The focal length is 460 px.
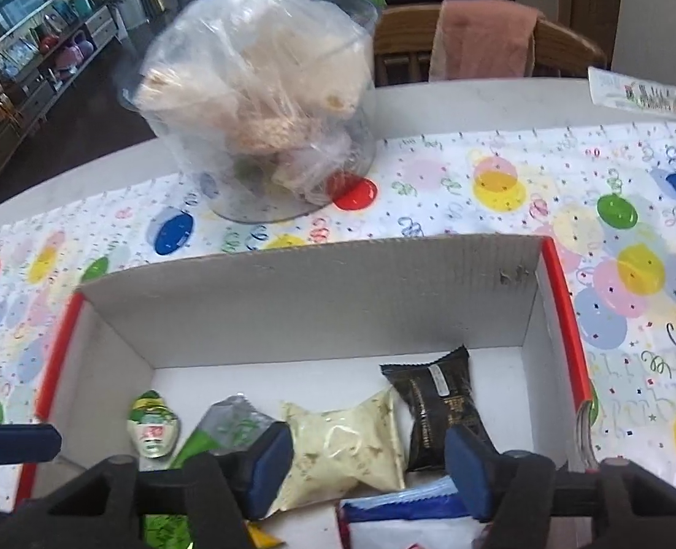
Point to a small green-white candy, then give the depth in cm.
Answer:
[153, 431], 28.6 cm

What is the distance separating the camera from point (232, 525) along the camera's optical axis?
0.210 ft

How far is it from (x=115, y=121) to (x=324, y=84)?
2560mm

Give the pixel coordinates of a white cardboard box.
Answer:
(318, 283)

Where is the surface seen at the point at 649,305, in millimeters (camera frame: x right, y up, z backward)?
(229, -17, -282)

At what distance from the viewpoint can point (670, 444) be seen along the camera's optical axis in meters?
0.214

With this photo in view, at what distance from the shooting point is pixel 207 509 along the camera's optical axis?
0.228ft

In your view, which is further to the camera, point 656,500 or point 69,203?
point 69,203

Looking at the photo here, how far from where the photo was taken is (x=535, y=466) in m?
0.083

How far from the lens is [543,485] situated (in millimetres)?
74

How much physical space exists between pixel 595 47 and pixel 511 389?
548 millimetres

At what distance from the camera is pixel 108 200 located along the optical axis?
20.00 inches

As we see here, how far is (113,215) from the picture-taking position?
48.4cm

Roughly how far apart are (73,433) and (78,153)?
2.562 metres

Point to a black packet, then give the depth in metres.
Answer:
(434,406), 0.243 metres

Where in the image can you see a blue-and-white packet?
[411,522]

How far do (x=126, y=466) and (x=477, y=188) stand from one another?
366mm

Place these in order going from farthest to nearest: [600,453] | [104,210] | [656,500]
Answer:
1. [104,210]
2. [600,453]
3. [656,500]

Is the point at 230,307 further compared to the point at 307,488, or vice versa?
the point at 230,307

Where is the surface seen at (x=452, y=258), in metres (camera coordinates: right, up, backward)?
(0.058, 0.009, -0.228)

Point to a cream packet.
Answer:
[343,449]

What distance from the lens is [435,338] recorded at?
0.284 meters
